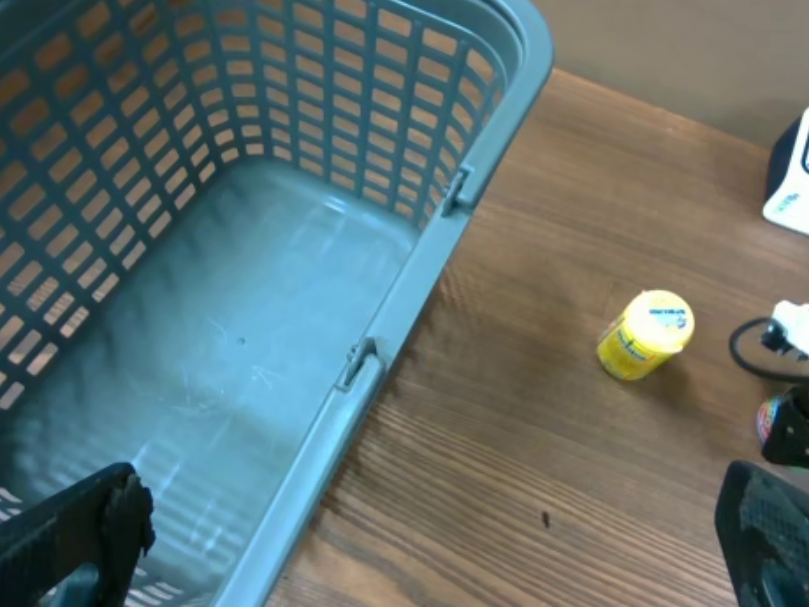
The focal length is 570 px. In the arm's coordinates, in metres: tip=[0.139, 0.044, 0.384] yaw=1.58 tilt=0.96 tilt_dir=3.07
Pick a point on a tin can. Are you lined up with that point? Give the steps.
Tin can: at (646, 336)
Going straight down, the gripper lands at: (370, 575)
Error right in the image ≈ 0.217 m
Error up in the image ≈ 0.179 m
Image right, in the arm's axes = (cos(yaw), sin(yaw)) = (cos(1.58), sin(1.58)) = (-0.009, 1.000)
Image up, in the arm's axes = (-sin(yaw), cos(yaw)) = (-1.000, -0.009)
Move = error right × image right + error up × image up = 0.217 × (-0.009, 1.000) + 0.179 × (-1.000, -0.009) = (-0.181, 0.215) m
Goal = tip + move = (0.139, 0.044) + (-0.181, 0.215) = (-0.042, 0.259) m
Distance to move = √((-0.181)² + 0.215²) = 0.281 m
Lined up (within 0.02 m)? 0.281 ≥ 0.02, so no
